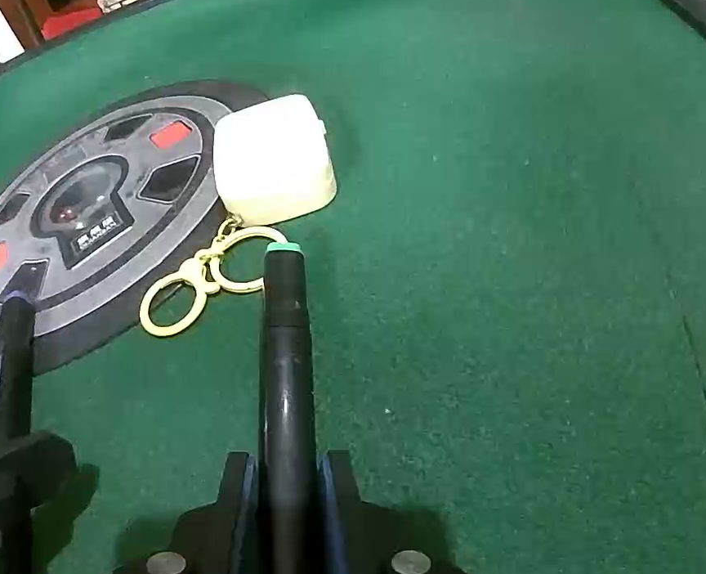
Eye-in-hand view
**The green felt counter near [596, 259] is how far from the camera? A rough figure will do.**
6 inches

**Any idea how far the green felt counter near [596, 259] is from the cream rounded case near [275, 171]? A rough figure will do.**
5 inches

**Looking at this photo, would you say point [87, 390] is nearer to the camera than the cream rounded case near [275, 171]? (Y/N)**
Y

